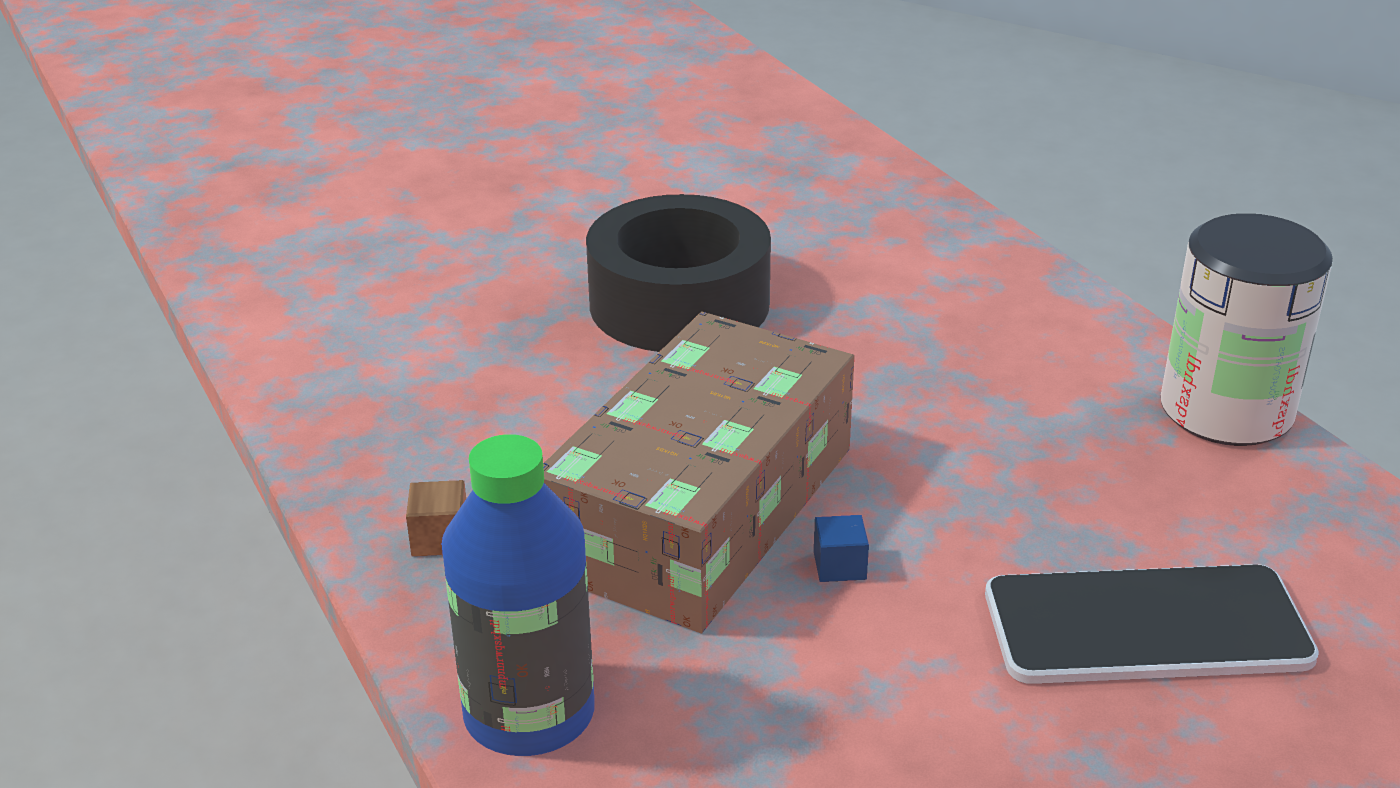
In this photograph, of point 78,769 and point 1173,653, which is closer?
point 1173,653

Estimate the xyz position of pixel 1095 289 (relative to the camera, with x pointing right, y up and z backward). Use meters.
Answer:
(0.252, 0.067, -1.060)

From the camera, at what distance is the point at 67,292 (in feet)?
8.040

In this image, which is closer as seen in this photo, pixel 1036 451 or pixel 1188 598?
pixel 1188 598

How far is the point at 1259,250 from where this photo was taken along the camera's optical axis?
0.878 m

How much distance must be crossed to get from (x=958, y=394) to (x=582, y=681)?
0.333 meters

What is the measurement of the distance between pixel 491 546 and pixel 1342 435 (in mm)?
1712

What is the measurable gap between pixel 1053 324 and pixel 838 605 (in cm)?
29.8

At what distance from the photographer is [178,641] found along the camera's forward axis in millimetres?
1829

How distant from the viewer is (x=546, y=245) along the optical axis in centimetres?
111.3

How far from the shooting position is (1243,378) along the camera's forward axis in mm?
891

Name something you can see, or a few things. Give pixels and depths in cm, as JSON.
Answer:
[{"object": "bottle", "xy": [519, 604], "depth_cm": 68.4}]

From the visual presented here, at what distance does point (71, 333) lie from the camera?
7.732ft

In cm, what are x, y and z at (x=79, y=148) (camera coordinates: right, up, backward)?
(-47.5, 18.8, -127.2)

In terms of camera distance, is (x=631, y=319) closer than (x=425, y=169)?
Yes

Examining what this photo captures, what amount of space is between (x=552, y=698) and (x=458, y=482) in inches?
6.69

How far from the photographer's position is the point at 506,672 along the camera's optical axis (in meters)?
0.705

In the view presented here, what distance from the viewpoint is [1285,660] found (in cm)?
76.9
